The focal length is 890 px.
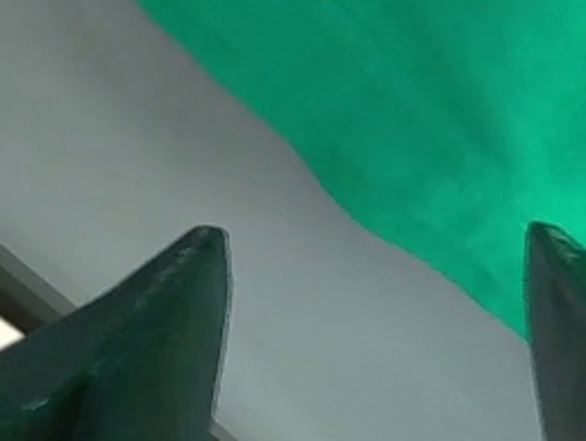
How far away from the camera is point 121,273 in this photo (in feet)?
0.691

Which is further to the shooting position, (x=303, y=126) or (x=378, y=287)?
(x=378, y=287)

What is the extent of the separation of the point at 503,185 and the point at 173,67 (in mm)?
63

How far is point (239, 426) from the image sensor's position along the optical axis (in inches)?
9.85

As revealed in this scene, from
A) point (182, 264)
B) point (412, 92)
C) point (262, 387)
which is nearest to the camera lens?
point (182, 264)

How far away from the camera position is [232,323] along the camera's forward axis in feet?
0.706

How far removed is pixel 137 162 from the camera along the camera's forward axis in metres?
0.181

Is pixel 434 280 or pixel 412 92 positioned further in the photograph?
pixel 434 280

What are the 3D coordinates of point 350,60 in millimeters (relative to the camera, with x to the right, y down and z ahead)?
(10, -27, 147)

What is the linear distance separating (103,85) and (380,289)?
72 mm

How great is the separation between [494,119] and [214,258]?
0.171 feet

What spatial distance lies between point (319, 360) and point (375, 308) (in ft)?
0.090

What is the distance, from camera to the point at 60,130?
0.180 meters

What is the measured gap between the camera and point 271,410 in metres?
0.239

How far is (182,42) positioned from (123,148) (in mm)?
33

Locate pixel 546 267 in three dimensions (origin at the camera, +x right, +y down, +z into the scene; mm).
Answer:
(37, 7, 129)

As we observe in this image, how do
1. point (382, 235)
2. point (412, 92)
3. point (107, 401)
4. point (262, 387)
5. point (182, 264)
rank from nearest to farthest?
1. point (107, 401)
2. point (182, 264)
3. point (412, 92)
4. point (382, 235)
5. point (262, 387)

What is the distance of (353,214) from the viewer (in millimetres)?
174

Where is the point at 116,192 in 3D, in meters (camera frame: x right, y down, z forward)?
(-0.037, -0.006, 0.190)

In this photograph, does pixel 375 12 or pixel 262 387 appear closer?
pixel 375 12

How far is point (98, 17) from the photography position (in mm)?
156

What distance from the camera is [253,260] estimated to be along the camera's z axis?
0.641 feet

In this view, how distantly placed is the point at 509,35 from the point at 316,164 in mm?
47
